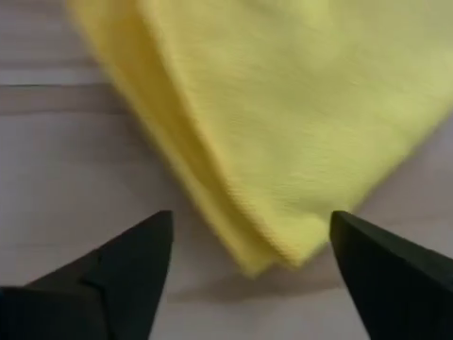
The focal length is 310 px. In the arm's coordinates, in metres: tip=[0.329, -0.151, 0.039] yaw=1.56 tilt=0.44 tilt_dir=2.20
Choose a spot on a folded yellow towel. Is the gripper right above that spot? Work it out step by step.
Folded yellow towel: at (303, 113)
Spot straight below the gripper: (227, 208)
Offset right in the picture ≈ 0.041 m
Offset up in the picture ≈ 0.044 m
Picture right, in the arm's axes = (cos(yaw), sin(yaw)) = (cos(1.56), sin(1.56)) = (0.011, 1.000)
Picture up, in the arm's axes = (-sin(yaw), cos(yaw)) = (-1.000, 0.011)
Move = offset right × picture right + offset up × picture up = 0.041 × (0.011, 1.000) + 0.044 × (-1.000, 0.011) = (-0.044, 0.041) m
Goal = tip + move = (0.329, -0.151) + (-0.044, 0.041) = (0.285, -0.110) m
Length of the move = √((-0.044)² + 0.041²) = 0.060 m
Lined up (within 0.02 m)? 0.060 ≥ 0.02, so no
